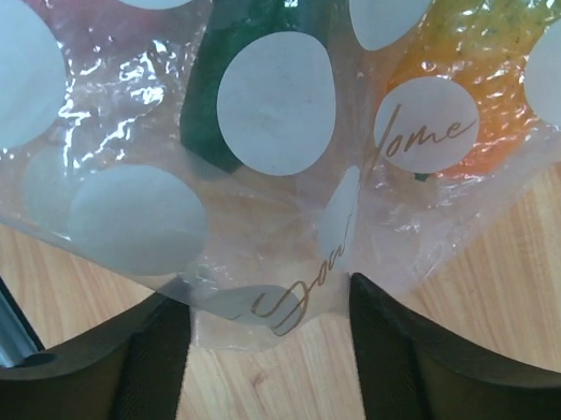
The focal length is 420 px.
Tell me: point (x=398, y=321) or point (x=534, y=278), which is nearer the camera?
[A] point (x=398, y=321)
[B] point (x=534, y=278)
A
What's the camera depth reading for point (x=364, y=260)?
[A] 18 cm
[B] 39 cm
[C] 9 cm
A
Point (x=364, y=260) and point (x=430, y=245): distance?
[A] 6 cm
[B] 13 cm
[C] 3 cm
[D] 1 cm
C
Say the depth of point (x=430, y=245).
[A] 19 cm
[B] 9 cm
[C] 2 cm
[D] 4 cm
A
